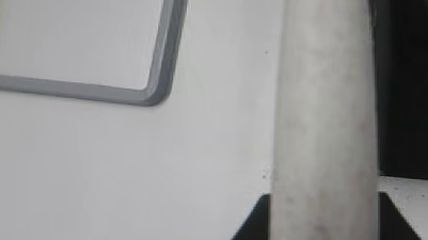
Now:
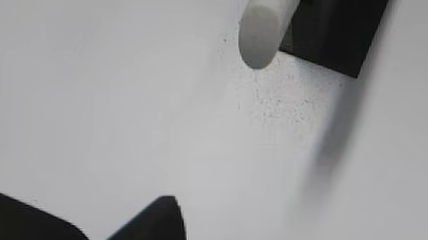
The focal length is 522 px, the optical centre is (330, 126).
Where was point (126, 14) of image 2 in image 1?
[142, 179]
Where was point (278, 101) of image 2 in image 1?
hidden
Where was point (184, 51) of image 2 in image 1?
[219, 206]
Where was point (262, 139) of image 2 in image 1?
out of view
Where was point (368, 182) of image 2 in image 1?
out of view
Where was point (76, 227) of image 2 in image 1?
out of view
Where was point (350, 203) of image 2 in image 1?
out of view
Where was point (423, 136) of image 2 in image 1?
out of view
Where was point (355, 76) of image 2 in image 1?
out of view
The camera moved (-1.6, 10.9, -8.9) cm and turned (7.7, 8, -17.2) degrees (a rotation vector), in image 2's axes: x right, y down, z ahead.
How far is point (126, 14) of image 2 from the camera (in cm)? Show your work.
Match in image 1: (142, 179)
Lens distortion: small
With the camera's turn undone = (142, 179) rotated by (-7.7, -8, 17.2) degrees = (33, 181)
Shift in y = 181 - 14 = 167 px
Pixels from centre = 181 - 126 = 55 px
Depth = (focal length * move down - pixels from centre * move ahead) / shift = (522 * 10.9 - 55 * (-8.9)) / 167 = (5689.8 - (-489.5)) / 167 = 6179.3 / 167 = 37.0 cm
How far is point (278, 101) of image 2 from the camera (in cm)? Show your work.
Match in image 1: hidden, so can't triangulate
Depth by eye ~ 35.7 cm
